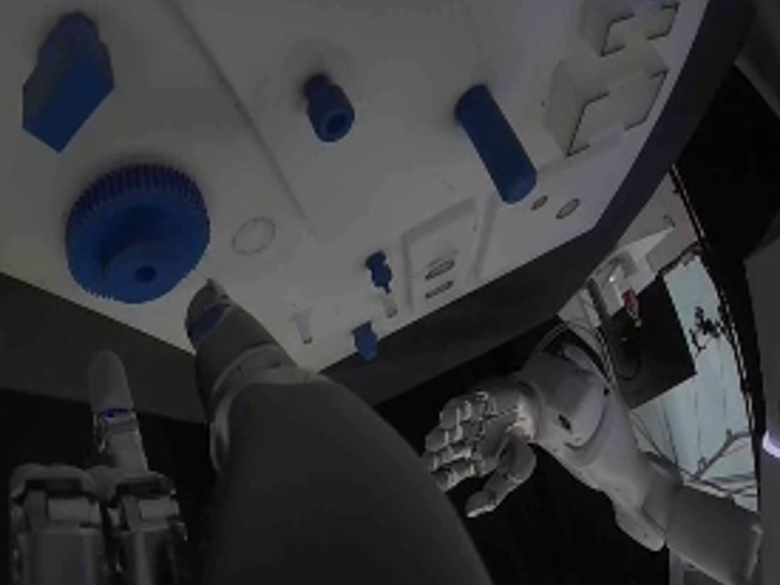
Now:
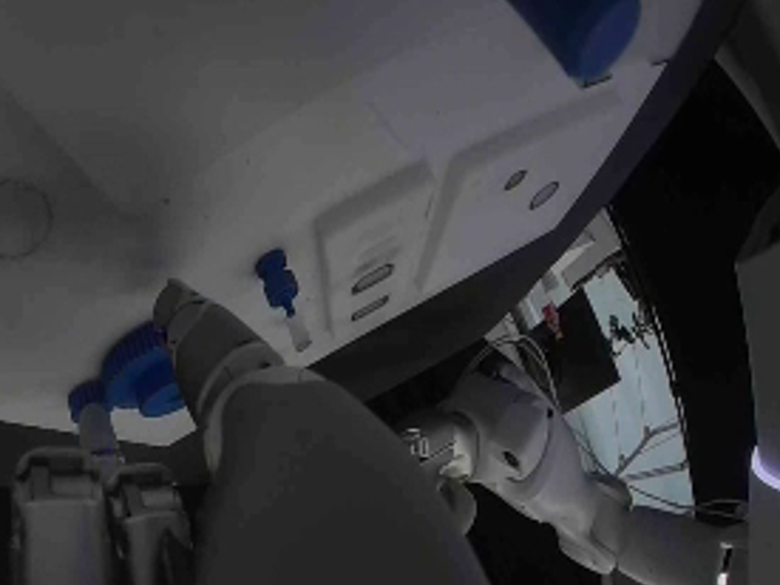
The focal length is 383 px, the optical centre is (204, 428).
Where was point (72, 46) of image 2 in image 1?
[318, 180]
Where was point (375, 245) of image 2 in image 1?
[441, 249]
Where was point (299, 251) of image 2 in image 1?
[393, 252]
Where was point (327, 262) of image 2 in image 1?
[410, 260]
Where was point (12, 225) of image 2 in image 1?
[253, 236]
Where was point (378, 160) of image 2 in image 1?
[441, 201]
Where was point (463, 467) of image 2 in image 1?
[527, 428]
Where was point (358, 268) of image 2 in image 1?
[429, 263]
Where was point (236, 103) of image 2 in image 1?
[372, 195]
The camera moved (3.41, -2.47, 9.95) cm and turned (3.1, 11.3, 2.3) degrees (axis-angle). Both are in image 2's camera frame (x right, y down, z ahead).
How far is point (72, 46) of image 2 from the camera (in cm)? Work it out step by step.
In image 1: (318, 180)
Lens distortion: too large to triangulate
Estimated depth ≈ 4.5 cm
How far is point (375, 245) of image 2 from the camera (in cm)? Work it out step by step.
In image 1: (441, 249)
Lens distortion: too large to triangulate
Estimated depth ≈ 15.3 cm
